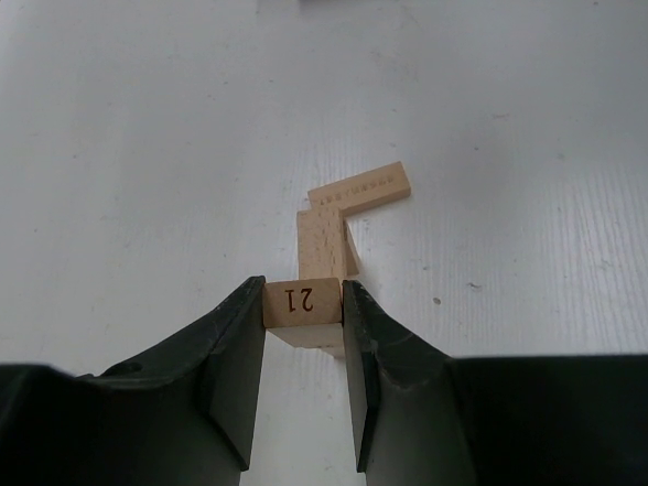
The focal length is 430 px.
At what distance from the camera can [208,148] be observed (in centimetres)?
37.4

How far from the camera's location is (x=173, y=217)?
0.357 m

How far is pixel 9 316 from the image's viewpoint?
1.156ft

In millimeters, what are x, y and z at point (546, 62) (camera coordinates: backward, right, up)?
(-346, 179, 146)

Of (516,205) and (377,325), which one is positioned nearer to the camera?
(377,325)

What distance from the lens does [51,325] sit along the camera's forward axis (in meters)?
0.343

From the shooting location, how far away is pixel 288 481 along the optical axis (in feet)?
0.892

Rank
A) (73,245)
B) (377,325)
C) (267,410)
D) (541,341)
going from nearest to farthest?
(267,410)
(377,325)
(541,341)
(73,245)

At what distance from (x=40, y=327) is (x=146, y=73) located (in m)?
0.252

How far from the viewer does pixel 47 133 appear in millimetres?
412

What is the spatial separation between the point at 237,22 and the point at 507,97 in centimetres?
26.3

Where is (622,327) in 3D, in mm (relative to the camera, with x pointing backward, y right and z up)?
(-275, 190, -54)

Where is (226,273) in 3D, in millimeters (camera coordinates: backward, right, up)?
(-333, -75, -24)

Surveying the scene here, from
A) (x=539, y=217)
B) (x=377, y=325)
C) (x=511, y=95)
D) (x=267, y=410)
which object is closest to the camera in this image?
(x=267, y=410)

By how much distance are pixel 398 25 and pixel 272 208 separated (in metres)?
0.202

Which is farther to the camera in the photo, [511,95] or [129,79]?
[129,79]

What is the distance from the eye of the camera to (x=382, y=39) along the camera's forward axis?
38.1 cm

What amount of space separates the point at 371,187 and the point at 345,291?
198 millimetres

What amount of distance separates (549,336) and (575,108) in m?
0.177

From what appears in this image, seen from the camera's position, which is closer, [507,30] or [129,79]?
[507,30]

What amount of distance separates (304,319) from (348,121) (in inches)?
10.53

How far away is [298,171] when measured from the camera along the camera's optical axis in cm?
35.1

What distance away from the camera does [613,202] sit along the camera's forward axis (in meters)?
0.301
